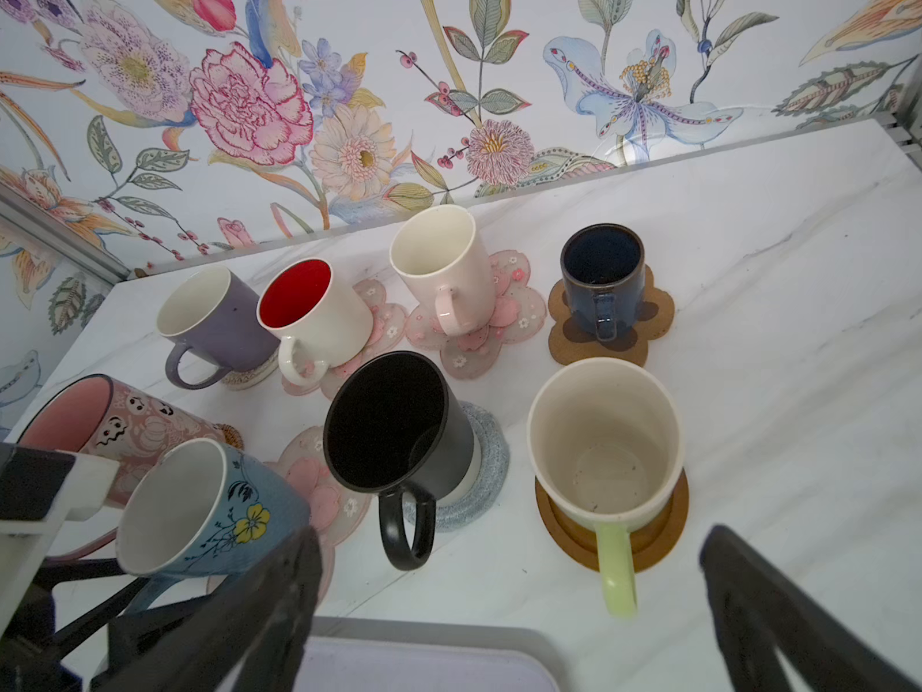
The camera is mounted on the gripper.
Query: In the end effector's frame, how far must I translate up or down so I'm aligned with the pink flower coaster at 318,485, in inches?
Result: 7.8 in down
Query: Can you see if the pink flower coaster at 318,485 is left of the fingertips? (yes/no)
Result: yes
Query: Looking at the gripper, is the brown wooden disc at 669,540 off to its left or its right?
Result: right
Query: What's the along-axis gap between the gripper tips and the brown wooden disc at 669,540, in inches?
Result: ~4.3 in
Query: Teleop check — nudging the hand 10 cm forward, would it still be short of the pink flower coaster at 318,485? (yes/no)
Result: yes
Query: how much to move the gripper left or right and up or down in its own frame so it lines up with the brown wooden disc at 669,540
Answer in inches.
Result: 4.4 in right; 5.9 in down
